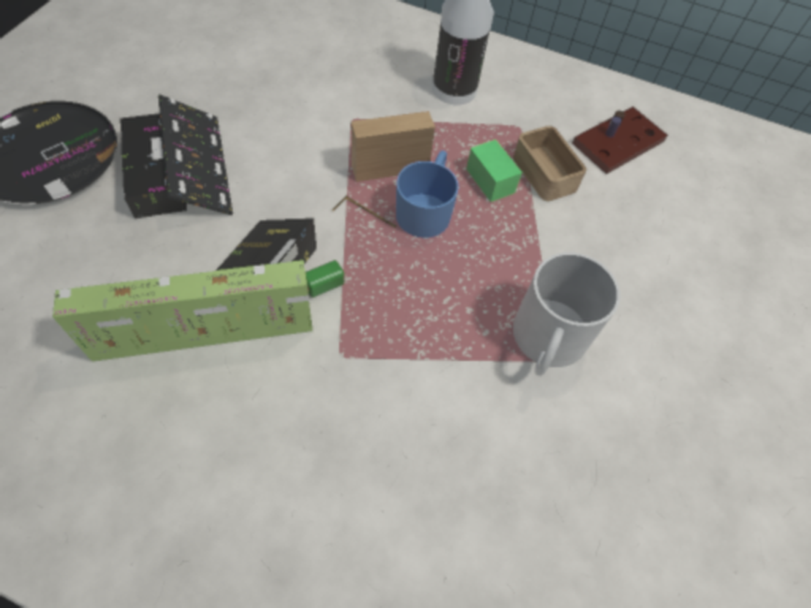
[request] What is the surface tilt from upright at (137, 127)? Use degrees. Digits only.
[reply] 90
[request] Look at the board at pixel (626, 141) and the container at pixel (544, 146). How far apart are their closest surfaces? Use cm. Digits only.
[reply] 4
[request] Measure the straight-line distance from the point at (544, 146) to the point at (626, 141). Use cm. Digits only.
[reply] 11
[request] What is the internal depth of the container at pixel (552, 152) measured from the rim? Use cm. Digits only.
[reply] 3
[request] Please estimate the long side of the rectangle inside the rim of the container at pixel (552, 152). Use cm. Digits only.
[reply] 8
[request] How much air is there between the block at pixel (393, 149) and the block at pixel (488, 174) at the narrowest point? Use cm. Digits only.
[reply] 5
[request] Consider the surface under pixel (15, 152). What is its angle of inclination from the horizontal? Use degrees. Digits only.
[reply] 0
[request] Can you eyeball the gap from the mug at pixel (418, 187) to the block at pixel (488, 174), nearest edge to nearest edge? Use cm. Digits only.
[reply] 3
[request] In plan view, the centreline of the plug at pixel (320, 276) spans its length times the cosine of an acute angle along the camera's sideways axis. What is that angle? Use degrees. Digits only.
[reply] 30
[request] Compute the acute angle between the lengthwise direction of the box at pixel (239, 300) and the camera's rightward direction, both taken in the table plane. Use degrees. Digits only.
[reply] 11
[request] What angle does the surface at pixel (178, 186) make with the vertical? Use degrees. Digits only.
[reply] 53
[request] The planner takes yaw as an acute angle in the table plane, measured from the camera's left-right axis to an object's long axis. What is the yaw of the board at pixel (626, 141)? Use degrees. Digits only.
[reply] 35
